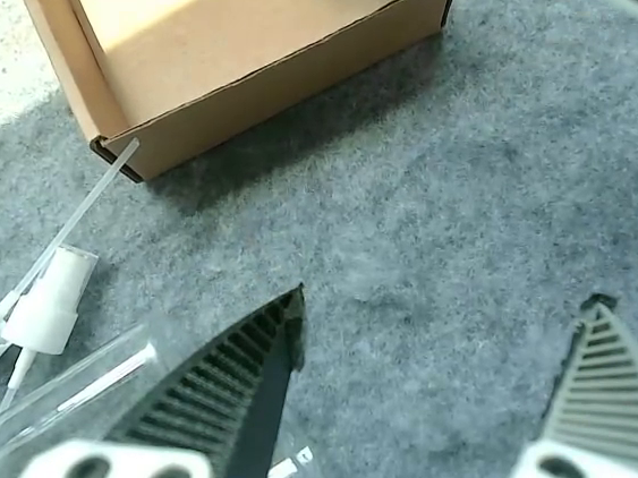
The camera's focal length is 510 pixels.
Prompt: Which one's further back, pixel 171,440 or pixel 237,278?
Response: That's pixel 237,278.

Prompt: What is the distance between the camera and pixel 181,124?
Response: Depth: 19.3 centimeters.

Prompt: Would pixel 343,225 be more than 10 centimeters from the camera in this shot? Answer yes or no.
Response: Yes

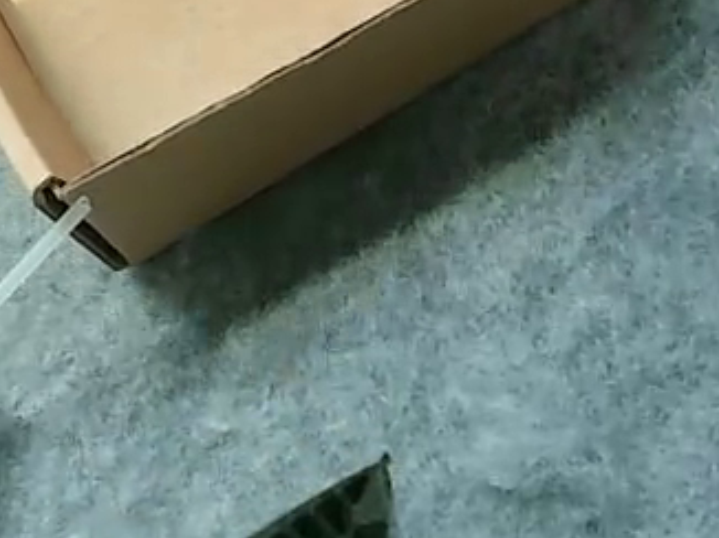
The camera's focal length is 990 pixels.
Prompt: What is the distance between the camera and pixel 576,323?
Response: Depth: 20.4 centimeters.

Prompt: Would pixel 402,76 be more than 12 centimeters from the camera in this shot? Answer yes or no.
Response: Yes

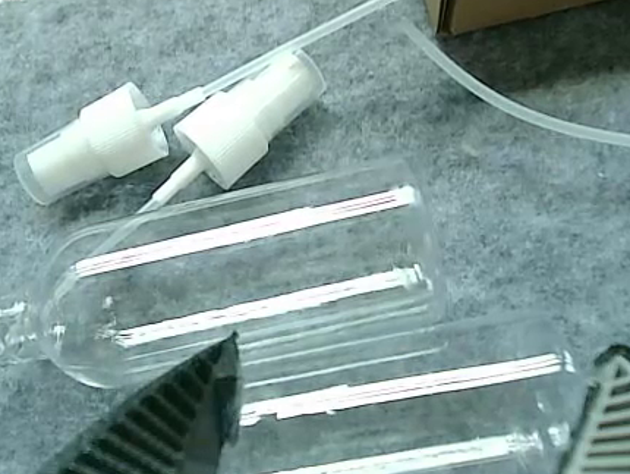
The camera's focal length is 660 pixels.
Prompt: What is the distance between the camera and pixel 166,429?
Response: Depth: 10.1 centimeters.

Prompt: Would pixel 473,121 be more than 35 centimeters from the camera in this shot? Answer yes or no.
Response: No

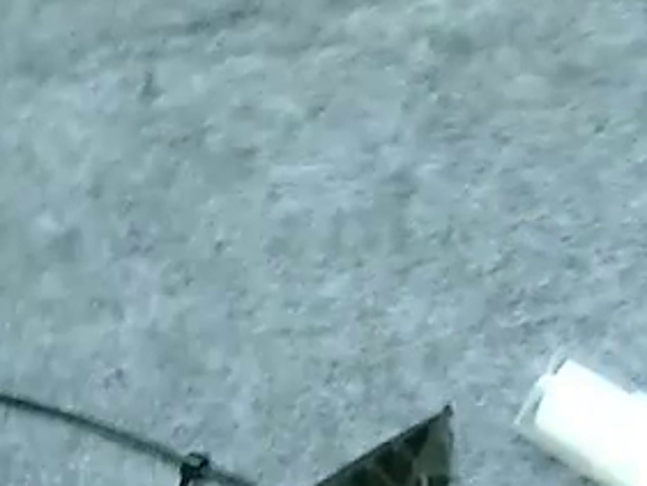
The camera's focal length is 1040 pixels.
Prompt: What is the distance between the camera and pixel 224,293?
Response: Depth: 21.2 centimeters.

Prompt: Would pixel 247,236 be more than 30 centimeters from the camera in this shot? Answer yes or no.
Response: No

